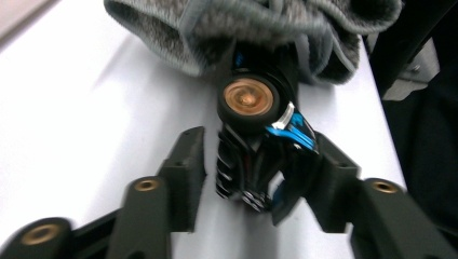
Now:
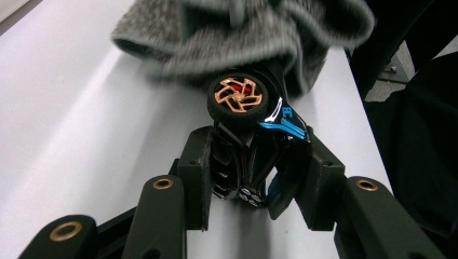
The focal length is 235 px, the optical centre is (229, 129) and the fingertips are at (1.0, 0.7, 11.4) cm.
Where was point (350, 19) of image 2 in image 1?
[374, 5]
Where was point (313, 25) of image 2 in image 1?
[339, 15]
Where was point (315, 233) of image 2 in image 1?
[328, 235]
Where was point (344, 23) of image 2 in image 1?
[366, 11]
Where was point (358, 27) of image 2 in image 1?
[382, 13]
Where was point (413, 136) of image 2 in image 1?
[431, 136]
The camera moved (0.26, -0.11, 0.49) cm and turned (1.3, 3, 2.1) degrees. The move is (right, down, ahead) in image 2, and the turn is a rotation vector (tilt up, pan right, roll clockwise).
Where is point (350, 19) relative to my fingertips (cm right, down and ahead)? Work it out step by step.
Match in image 1: (374, 5)
Lens distortion: small
Corrected for the turn = (374, 5) rotated by (-1.3, -3, -2.1) degrees = (352, 10)
Parallax in y = 10 - 19 = -9 px, too small to triangulate
Depth by eye ≈ 13.0 cm
Right of the camera = (x - centre x) * depth / focal length = (350 - 229) * 13.0 / 235 = 6.7 cm
Down from the camera = (y - centre y) * depth / focal length = (19 - 129) * 13.0 / 235 = -6.1 cm
From the fingertips = (right, down, depth) - fingertips = (6.7, -6.1, 13.0) - (1.0, 0.7, 11.4) = (5.7, -6.8, 1.6) cm
If I closed now, would that point be between the fingertips? no
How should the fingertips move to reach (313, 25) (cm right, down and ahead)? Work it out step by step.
Match in image 1: (339, 15)
Lens distortion: small
Corrected for the turn = (339, 15) rotated by (-1.3, -3, -2.1) degrees = (319, 20)
Parallax in x = 319 - 313 = 6 px, too small to triangulate
Depth by eye ≈ 12.1 cm
Right of the camera = (x - centre x) * depth / focal length = (313 - 229) * 12.1 / 235 = 4.3 cm
Down from the camera = (y - centre y) * depth / focal length = (25 - 129) * 12.1 / 235 = -5.4 cm
From the fingertips = (right, down, depth) - fingertips = (4.3, -5.4, 12.1) - (1.0, 0.7, 11.4) = (3.3, -6.1, 0.7) cm
If I closed now, would that point be between the fingertips? no
